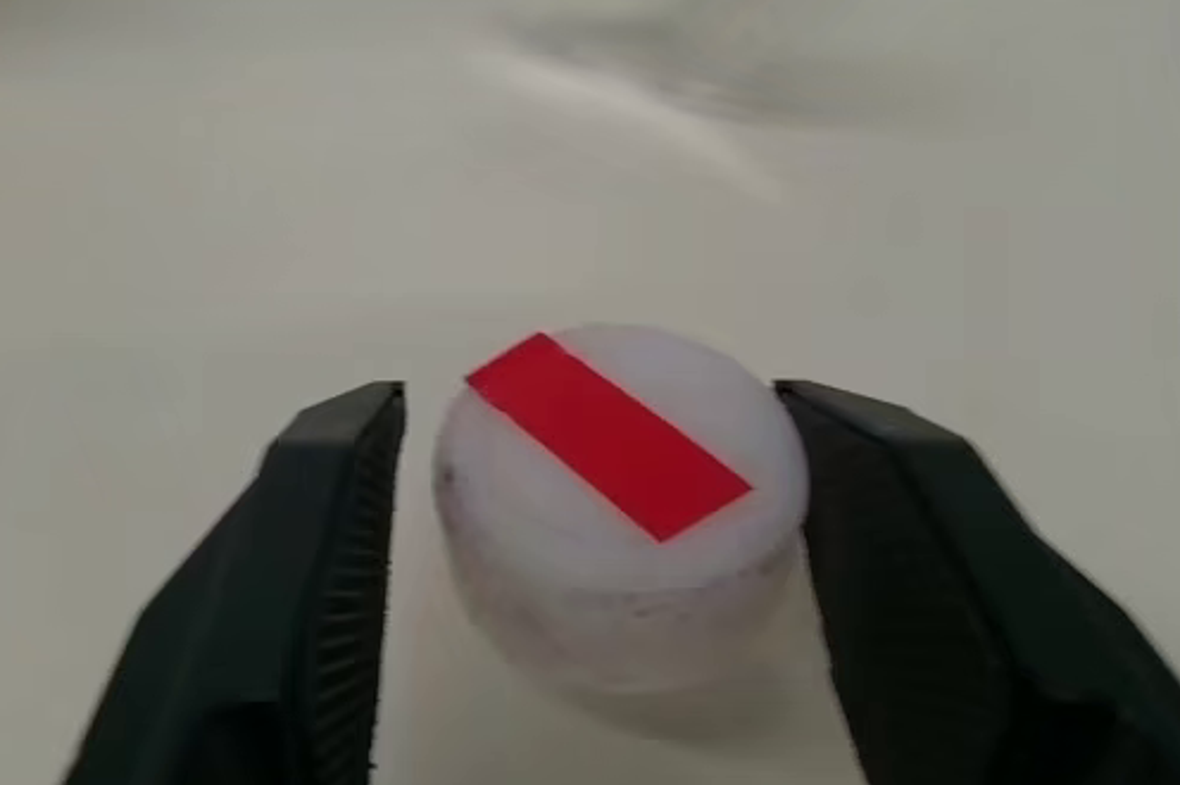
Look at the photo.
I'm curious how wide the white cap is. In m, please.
around 0.034 meters
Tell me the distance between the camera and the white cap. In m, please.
around 0.086 meters
